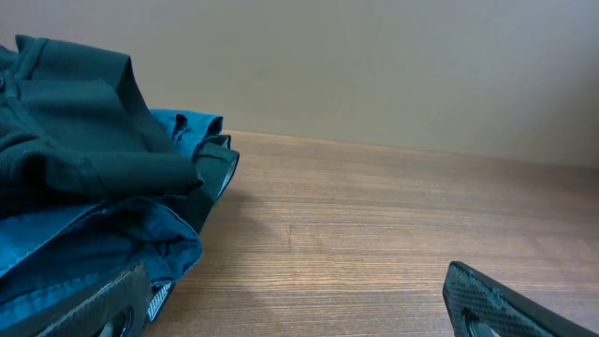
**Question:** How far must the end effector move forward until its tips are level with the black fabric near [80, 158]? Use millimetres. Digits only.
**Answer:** 80

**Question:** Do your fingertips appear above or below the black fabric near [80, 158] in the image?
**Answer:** below

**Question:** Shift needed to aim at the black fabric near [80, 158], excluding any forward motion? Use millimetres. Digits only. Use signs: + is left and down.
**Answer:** (120, -5)

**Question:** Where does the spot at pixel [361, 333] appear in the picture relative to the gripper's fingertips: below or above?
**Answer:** below

